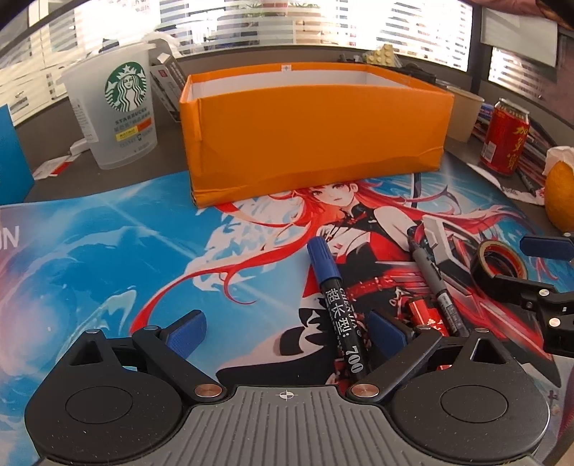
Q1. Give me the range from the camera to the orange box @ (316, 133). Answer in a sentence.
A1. In camera coordinates, the orange box @ (316, 133) has a depth of 21.7 centimeters.

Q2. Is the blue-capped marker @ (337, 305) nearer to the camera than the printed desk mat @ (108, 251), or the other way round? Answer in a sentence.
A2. Of the printed desk mat @ (108, 251) and the blue-capped marker @ (337, 305), nearest the camera position is the blue-capped marker.

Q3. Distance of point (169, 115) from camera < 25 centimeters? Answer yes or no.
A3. No.

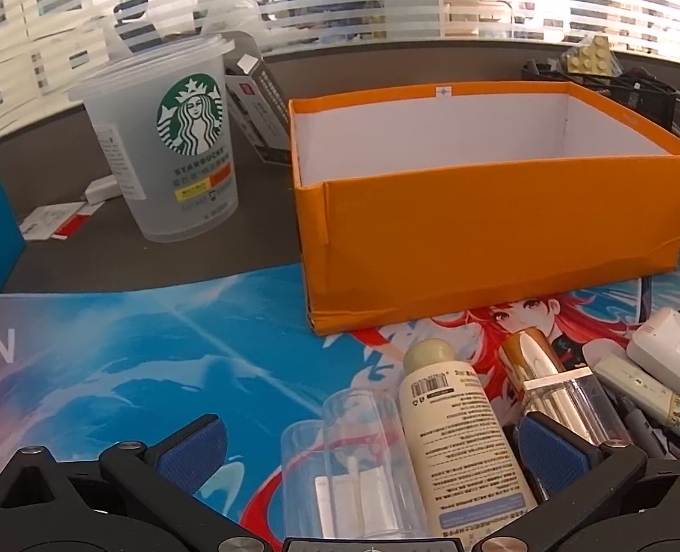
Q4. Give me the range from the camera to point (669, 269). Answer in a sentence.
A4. In camera coordinates, point (669, 269) has a depth of 29.0 centimeters.

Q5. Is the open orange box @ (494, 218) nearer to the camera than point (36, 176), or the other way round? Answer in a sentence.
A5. Of point (36, 176) and the open orange box @ (494, 218), nearest the camera position is the open orange box @ (494, 218).

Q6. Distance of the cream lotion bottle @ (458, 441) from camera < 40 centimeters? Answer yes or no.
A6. Yes.

